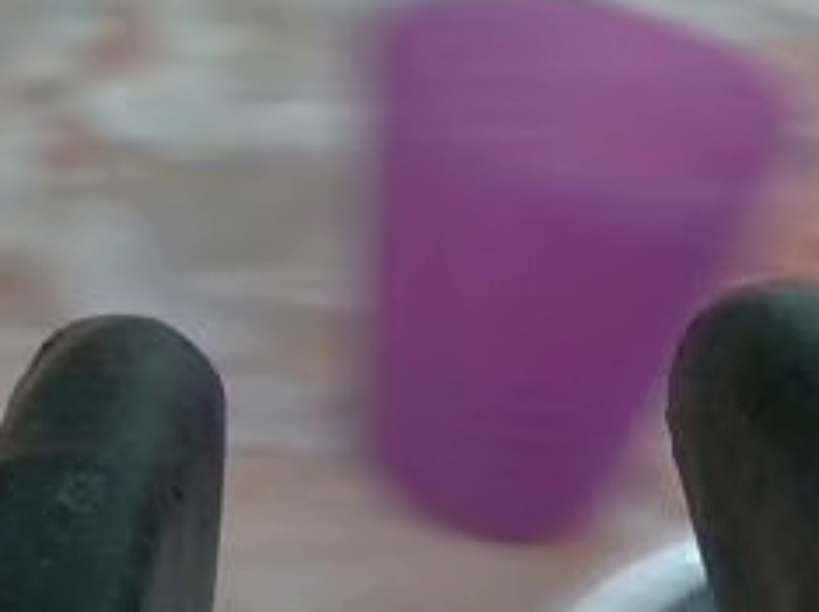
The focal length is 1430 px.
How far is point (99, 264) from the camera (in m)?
0.314
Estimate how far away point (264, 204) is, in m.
0.345
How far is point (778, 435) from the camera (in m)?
0.089
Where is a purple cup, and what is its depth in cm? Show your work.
Position in the image: (509, 326)
Endpoints: (380, 263), (733, 273)
Span in the image = √((733 − 380)² + (273 − 263)²) = 353 px
Actual span ≈ 5.6 cm
Distance from the camera = focal length × actual span / span in the image = 1430 × 5.6 / 353 = 22.7 cm
